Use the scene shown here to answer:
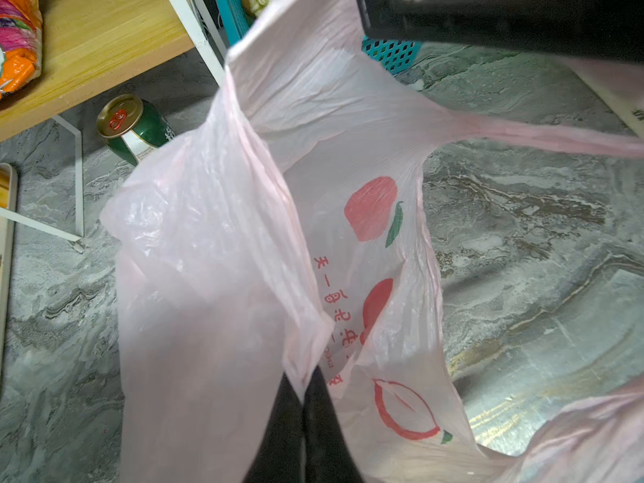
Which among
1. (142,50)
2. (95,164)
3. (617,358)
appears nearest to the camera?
(142,50)

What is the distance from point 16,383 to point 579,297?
60.9 cm

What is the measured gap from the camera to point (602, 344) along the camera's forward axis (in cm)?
25.4

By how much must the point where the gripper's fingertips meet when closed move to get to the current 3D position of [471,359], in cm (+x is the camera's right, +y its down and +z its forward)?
(14.2, 5.4, 16.6)

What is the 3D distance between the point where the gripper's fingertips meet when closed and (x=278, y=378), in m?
0.081

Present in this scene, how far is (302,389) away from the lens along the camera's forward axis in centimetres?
7.8

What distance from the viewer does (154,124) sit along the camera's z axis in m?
0.271

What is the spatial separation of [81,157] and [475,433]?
24.17 inches

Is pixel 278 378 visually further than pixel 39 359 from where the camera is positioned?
No

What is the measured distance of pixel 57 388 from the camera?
0.299 metres

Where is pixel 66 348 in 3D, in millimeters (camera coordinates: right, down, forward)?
(-308, 120, 313)

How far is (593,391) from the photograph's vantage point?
24.5 centimetres

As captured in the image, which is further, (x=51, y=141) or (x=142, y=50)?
(x=51, y=141)

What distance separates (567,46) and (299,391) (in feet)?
0.327

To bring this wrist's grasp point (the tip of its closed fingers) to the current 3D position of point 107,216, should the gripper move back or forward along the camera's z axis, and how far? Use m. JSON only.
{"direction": "forward", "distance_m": 0.088}

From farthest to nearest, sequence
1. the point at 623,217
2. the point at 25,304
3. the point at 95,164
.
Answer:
the point at 95,164
the point at 25,304
the point at 623,217

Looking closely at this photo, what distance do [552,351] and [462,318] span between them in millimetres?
73

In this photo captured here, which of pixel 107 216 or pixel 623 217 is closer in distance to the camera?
pixel 107 216

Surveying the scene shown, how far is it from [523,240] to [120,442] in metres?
0.453

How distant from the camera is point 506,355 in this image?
0.260 metres

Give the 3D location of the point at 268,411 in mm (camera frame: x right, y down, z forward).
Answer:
(-33, 96, 168)

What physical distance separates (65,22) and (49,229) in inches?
8.82

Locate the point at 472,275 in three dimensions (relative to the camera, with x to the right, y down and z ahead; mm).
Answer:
(151, 31, 285)

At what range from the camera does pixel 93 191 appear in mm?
386

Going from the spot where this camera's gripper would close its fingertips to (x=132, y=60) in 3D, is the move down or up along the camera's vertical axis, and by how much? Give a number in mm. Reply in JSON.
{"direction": "up", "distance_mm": 189}

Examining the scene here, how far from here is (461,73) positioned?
36.7 cm

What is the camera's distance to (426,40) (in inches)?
3.05
